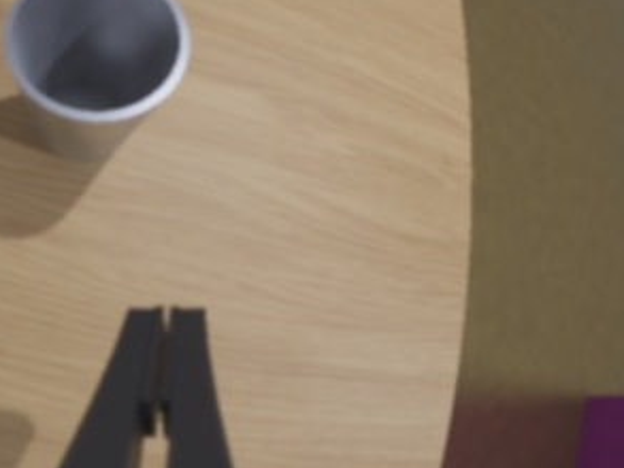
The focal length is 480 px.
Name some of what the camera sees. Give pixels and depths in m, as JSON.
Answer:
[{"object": "cup", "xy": [94, 54], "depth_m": 0.201}]

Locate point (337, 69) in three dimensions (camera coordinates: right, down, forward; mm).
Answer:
(19, -108, 305)

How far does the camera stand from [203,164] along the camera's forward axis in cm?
25.0

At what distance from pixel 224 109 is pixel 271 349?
0.136 m

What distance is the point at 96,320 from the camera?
0.695ft

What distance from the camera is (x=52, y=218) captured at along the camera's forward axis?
0.680 ft

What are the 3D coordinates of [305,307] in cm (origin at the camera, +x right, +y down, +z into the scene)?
(-0.3, 4.1, 26.7)

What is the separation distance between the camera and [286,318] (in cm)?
26.1

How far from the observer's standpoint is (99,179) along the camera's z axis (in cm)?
22.1

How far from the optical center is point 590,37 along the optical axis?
7.320 ft

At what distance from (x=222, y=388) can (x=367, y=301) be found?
10.1cm

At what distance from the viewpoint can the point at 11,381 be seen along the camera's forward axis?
0.187 metres

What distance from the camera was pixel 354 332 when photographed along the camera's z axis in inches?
11.05
